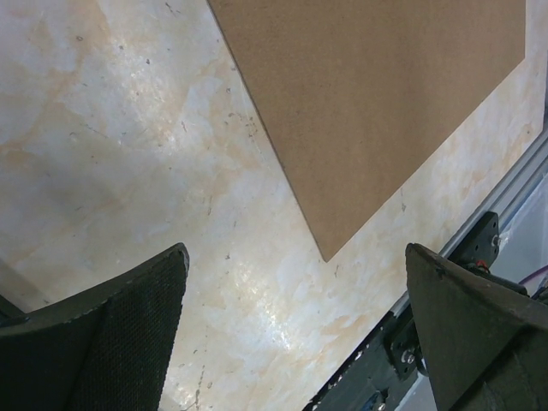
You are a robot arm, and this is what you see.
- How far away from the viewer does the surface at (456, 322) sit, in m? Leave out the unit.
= 0.098
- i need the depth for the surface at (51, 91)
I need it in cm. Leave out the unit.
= 13.3
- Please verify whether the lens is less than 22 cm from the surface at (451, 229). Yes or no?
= No
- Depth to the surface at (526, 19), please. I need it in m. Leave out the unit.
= 0.335
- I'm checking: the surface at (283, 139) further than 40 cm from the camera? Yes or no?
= No
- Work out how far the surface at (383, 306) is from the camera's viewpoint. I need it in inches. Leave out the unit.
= 12.2
